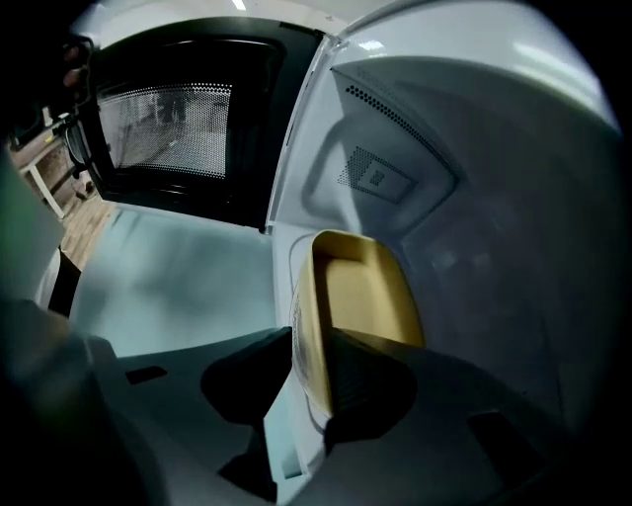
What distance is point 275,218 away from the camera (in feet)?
0.707

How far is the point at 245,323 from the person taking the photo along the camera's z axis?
17.9 centimetres

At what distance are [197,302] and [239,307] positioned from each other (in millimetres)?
58

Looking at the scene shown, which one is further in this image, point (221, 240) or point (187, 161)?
point (221, 240)

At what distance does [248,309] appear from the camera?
18.8 cm

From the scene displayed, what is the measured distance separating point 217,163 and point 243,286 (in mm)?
170

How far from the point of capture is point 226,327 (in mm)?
168

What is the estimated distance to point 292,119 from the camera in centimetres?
10.7

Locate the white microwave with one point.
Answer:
(475, 188)

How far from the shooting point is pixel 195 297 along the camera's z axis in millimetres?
165

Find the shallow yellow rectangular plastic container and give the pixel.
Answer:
(367,292)

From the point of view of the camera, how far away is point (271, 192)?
182 mm

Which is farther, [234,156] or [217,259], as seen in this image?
[217,259]

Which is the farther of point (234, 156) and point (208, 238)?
point (208, 238)

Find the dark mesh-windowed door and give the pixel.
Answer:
(169, 120)

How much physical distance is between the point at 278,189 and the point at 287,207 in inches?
1.20

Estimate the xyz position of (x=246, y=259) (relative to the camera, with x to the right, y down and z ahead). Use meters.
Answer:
(-0.104, 0.008, 0.216)

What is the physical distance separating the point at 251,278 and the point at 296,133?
189 mm

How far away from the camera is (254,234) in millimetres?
238

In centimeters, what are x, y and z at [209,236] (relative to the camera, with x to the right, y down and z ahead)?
(-16.2, -2.7, 20.4)
